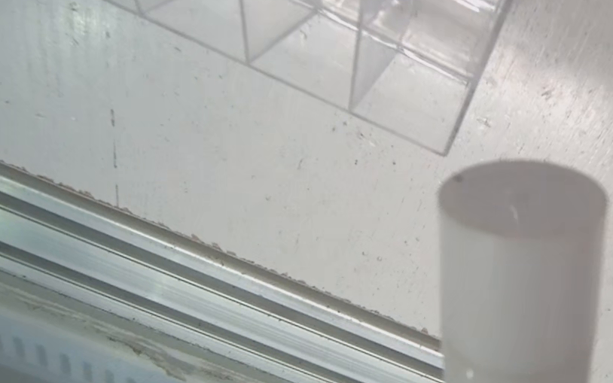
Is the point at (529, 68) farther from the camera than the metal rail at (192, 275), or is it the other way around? metal rail at (192, 275)
